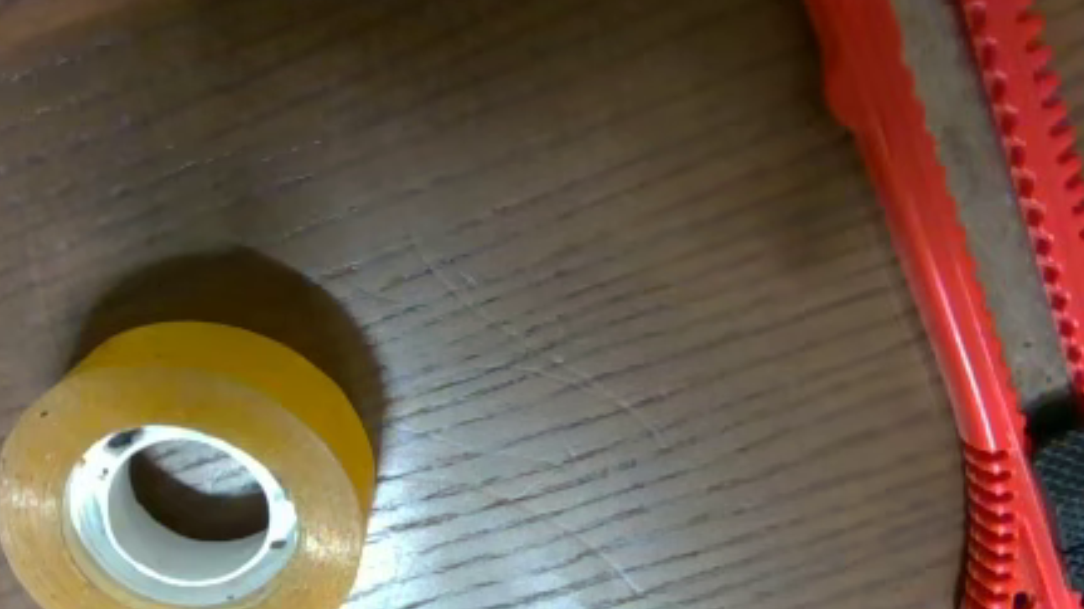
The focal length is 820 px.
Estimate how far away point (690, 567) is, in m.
0.149
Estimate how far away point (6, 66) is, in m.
0.114
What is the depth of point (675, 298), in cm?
12.8
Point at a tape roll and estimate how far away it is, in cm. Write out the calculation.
Position in the image: (177, 602)
Endpoints: (0, 460), (364, 528)
Span in pixels = sqrt((364 - 0)**2 + (528 - 460)**2) = 370 px
Physical span ~ 5.4 cm
Depth = focal length * physical span / span in pixels = 820 * 5.4 / 370 = 12.0 cm
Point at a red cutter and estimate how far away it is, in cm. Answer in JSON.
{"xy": [1077, 559], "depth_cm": 13.3}
